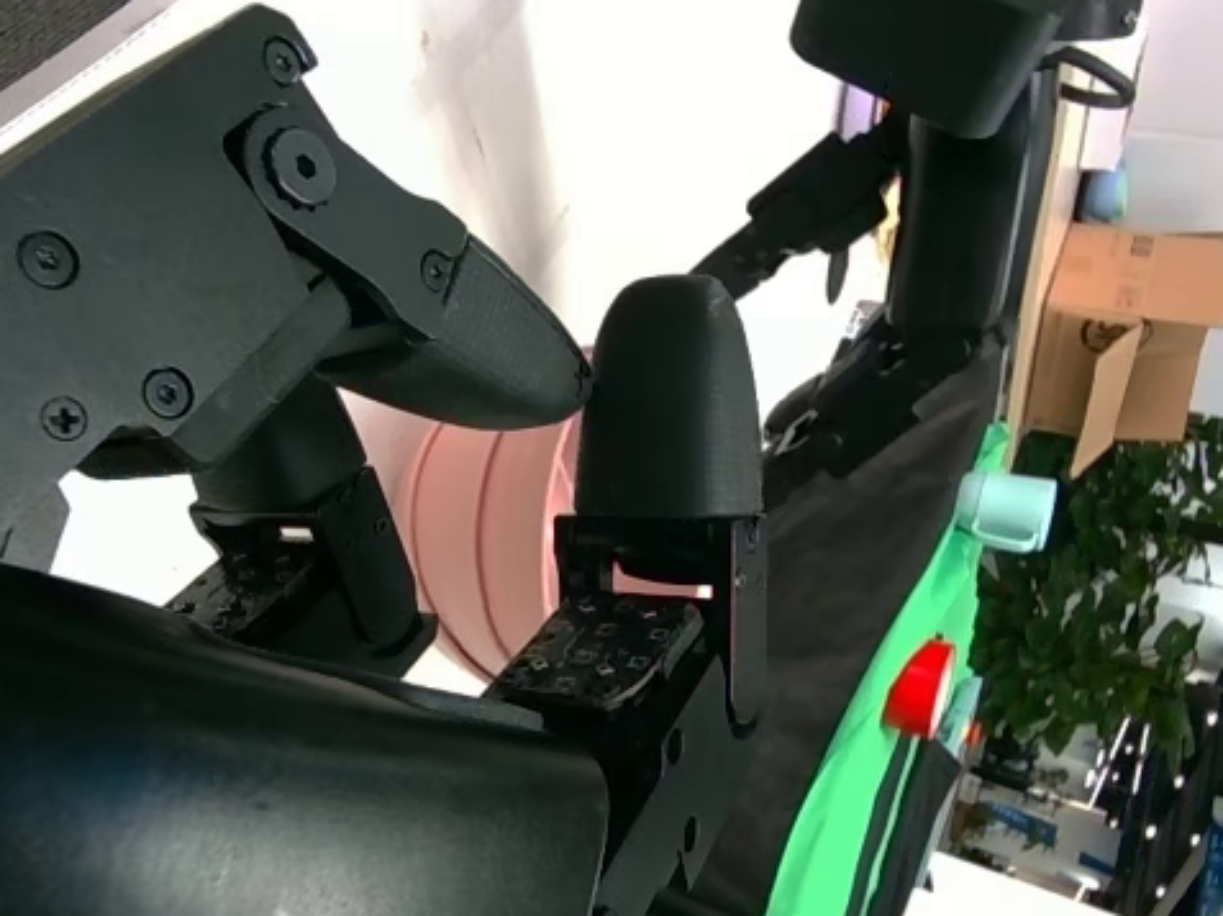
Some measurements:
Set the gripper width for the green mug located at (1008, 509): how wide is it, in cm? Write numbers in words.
nine centimetres
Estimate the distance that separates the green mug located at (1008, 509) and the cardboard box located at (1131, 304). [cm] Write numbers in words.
one hundred thirteen centimetres
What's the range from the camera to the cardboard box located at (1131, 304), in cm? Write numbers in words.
one hundred ninety-four centimetres
